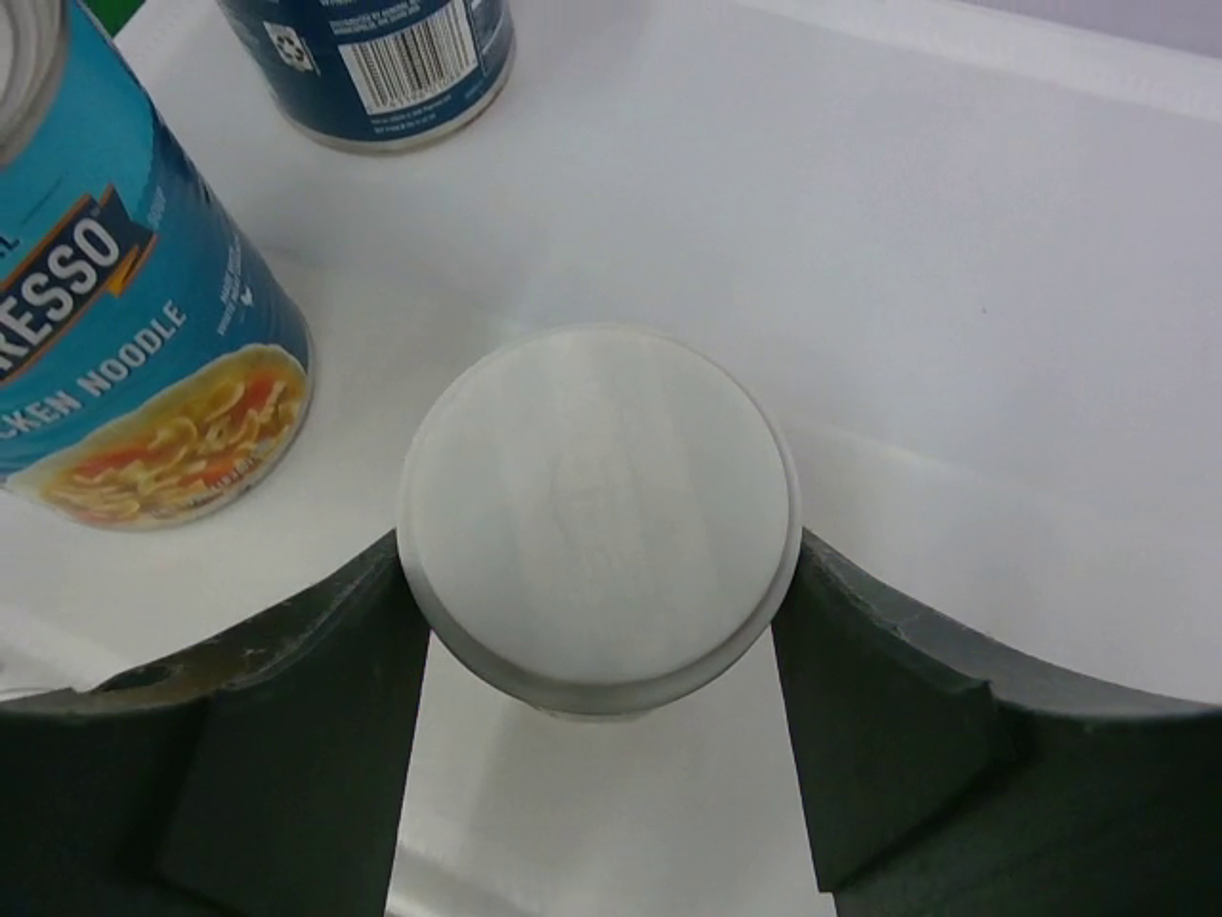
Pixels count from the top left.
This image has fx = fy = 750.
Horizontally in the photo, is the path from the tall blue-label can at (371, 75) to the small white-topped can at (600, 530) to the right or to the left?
Right.

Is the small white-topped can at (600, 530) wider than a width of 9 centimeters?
Nope.

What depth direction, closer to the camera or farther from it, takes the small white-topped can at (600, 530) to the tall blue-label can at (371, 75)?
Farther.

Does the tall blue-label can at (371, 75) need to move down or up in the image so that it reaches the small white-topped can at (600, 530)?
Down.

